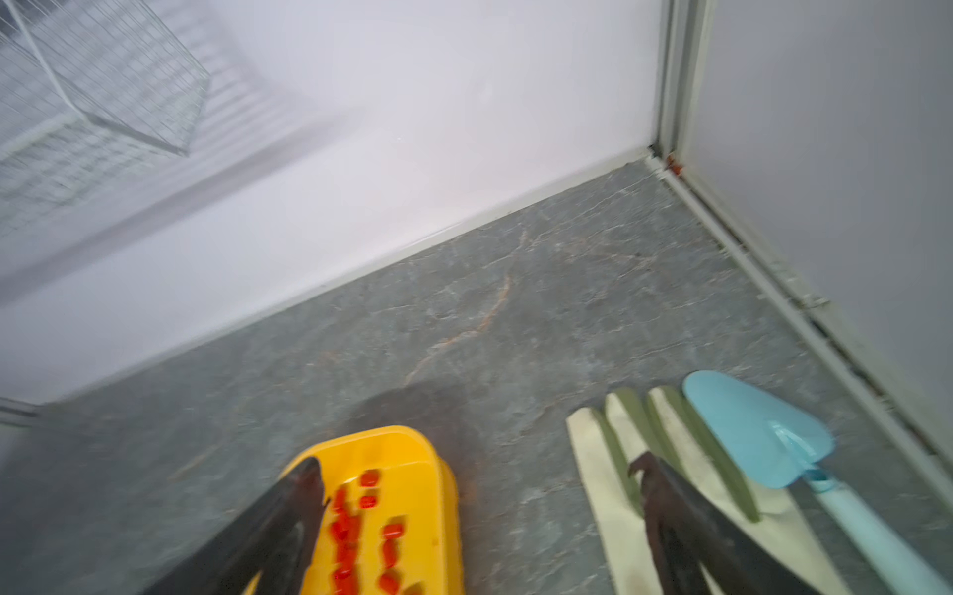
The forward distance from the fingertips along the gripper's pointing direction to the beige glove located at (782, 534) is 6.8 cm.
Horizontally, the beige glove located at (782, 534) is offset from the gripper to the right.
